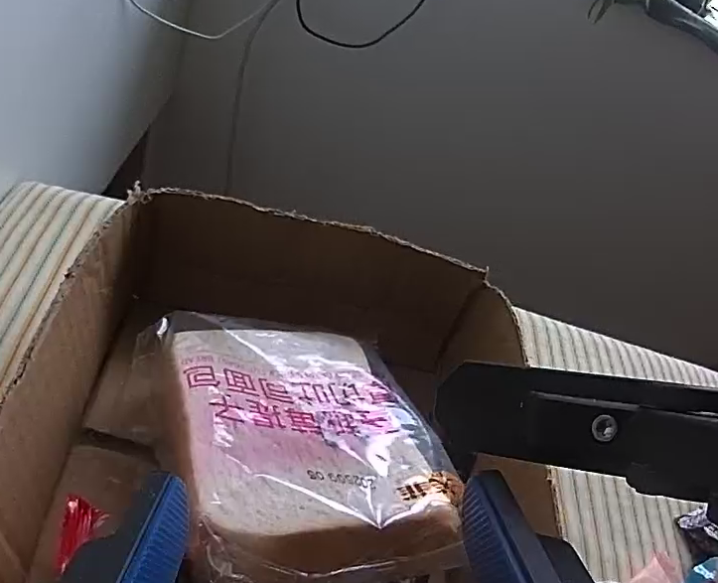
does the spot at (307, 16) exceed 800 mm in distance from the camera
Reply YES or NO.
NO
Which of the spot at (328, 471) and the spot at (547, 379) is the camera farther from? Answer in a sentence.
Between the spot at (328, 471) and the spot at (547, 379), the one lying at greater depth is the spot at (328, 471).
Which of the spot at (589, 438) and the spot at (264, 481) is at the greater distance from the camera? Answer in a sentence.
Of the spot at (589, 438) and the spot at (264, 481), the one with the larger depth is the spot at (264, 481).
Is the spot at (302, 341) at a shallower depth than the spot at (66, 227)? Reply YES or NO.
YES
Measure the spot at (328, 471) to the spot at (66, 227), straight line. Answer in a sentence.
The estimated distance from the spot at (66, 227) to the spot at (328, 471) is 217 mm.
